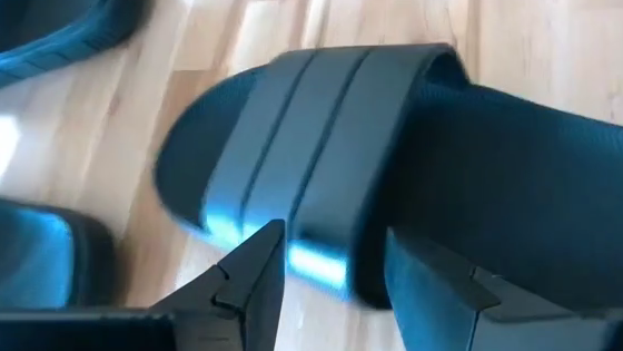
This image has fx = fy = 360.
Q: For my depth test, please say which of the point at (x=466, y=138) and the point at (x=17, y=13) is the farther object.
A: Looks like the point at (x=17, y=13).
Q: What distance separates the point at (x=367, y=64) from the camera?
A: It's roughly 13.0 cm from the lens.
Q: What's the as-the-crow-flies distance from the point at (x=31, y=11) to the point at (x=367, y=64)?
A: They're about 32.3 cm apart.
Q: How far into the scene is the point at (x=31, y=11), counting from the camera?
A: Depth: 29.9 cm.
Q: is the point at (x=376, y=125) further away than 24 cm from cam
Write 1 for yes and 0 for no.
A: 0
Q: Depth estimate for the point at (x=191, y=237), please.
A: Roughly 19.7 cm.
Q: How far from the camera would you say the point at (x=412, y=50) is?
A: Roughly 13.0 cm from the viewpoint.
